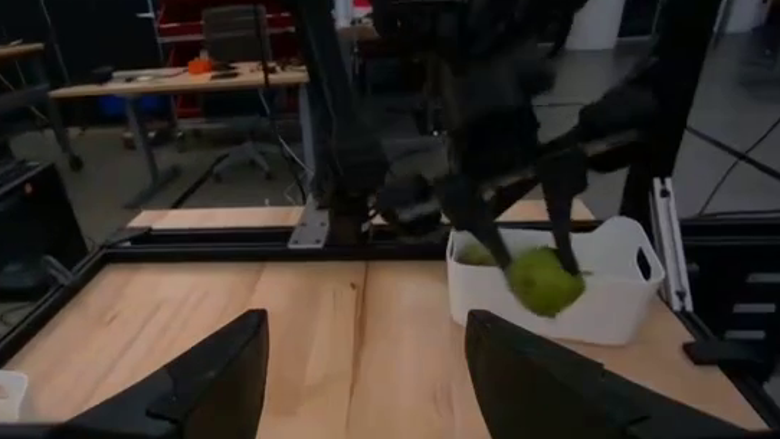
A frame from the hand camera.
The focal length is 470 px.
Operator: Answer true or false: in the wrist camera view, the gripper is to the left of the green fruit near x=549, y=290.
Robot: true
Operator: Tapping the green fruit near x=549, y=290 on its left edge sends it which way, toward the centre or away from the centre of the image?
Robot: away from the centre
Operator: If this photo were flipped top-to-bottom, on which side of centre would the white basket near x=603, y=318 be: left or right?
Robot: right
